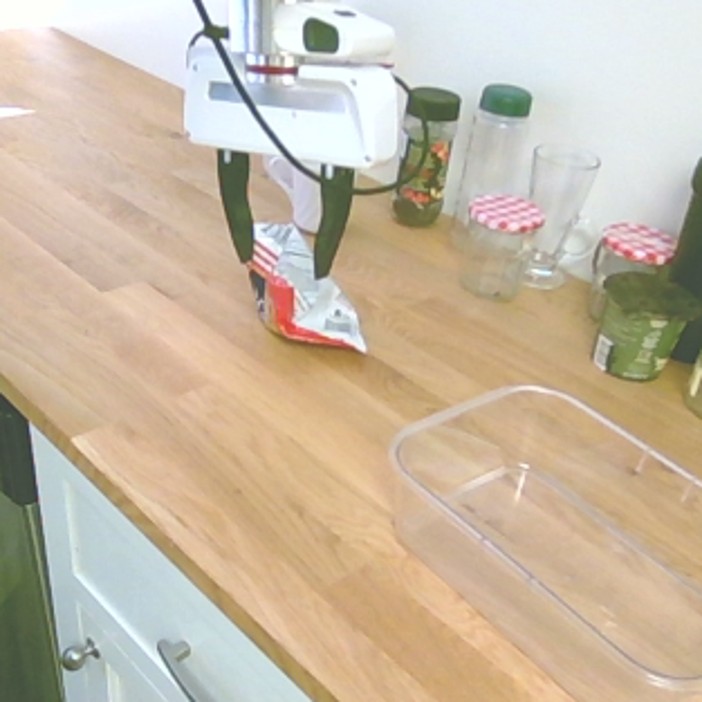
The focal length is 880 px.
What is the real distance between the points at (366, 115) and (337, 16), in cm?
7.3
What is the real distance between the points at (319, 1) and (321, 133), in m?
0.093
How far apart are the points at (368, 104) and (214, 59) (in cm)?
15.7
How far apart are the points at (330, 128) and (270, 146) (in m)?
0.064
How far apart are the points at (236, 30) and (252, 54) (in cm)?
2.2
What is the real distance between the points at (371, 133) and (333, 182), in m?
0.058
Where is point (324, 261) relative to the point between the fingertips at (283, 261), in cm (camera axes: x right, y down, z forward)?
3.6, 0.7, -3.5
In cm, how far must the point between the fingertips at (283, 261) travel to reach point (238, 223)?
5.2
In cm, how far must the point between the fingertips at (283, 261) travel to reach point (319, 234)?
5.8
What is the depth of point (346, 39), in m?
0.632
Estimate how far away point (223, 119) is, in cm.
73.9
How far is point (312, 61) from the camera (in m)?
0.658
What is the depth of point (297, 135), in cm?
70.1
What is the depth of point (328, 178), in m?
0.706
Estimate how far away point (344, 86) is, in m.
0.660
